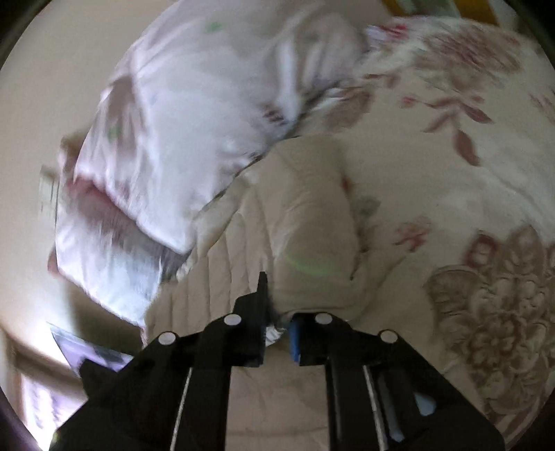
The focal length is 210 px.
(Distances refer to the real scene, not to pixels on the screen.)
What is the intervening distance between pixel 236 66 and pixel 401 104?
0.623 feet

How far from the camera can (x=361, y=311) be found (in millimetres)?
113

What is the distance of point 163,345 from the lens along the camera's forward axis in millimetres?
63

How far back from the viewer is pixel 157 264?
1.324 ft

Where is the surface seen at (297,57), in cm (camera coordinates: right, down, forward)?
(2.5, -21.6, 20.9)

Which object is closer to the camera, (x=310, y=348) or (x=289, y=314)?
(x=310, y=348)

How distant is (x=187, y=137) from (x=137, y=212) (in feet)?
0.616

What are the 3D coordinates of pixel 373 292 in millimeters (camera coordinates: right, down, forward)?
(59, 41, 117)

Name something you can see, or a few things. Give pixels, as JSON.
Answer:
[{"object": "coat", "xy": [215, 288]}, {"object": "bedspread", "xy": [468, 173]}]

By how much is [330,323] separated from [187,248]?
35.0 centimetres

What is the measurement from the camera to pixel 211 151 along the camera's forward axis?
0.267 metres

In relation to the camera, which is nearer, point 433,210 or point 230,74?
point 433,210

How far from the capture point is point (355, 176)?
185 millimetres

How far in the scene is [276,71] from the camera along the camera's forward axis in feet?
0.709

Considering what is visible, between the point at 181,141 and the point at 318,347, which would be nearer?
the point at 318,347

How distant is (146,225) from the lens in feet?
1.152

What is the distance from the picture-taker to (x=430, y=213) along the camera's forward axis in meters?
0.119

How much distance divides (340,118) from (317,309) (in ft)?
0.748
